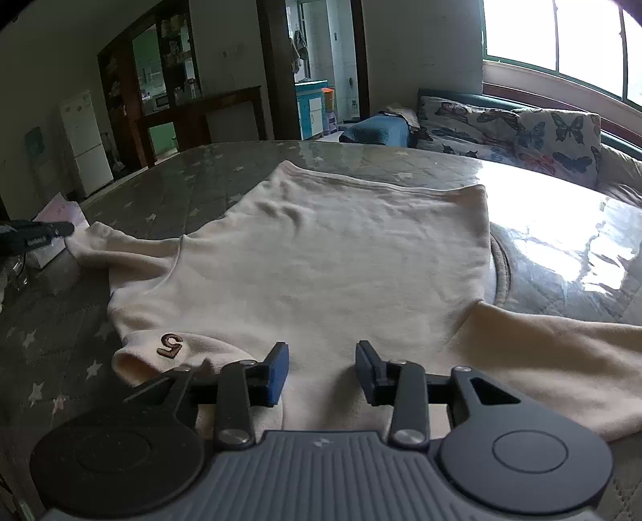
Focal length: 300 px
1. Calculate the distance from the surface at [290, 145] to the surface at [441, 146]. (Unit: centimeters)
113.4 cm
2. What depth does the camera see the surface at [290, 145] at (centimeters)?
57.3 cm
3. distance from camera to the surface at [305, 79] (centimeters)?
333.9 cm
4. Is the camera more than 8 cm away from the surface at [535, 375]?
yes
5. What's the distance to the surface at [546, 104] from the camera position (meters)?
1.318 m
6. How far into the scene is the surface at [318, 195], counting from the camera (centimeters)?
34.8 cm
